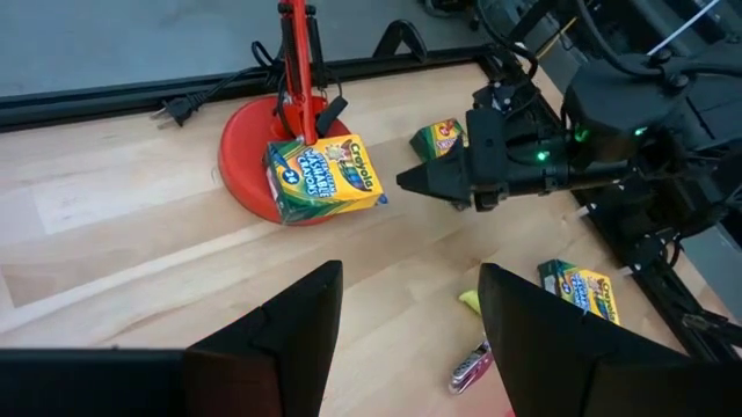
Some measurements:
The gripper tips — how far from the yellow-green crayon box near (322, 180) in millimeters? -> about 257mm
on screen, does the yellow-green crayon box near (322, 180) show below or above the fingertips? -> above
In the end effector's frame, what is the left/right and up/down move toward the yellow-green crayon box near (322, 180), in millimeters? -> left 60mm and down 37mm
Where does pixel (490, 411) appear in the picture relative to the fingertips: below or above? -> below
